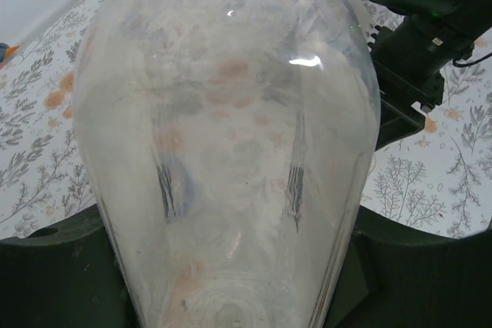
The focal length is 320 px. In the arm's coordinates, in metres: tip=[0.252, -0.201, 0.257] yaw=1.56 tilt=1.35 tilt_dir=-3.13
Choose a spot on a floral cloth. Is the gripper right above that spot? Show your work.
Floral cloth: at (16, 131)
Spot straight below the gripper: (253, 247)
Offset right in the image ≈ -0.343 m
Offset up in the image ≈ 0.159 m
Image right, in the arm's axes = (cos(yaw), sin(yaw)) = (cos(1.56), sin(1.56)) = (0.011, 1.000)
Image up, in the arm's axes = (-sin(yaw), cos(yaw)) = (-1.000, 0.011)
Move = offset right × image right + offset up × image up = -0.343 × (0.011, 1.000) + 0.159 × (-1.000, 0.011) = (-0.163, -0.341) m
Goal = tip + move = (0.252, -0.201) + (-0.163, -0.341) = (0.089, -0.542) m
Length of the move = √((-0.163)² + (-0.341)²) = 0.378 m
Lined up (within 0.02 m)? 0.378 ≥ 0.02, so no
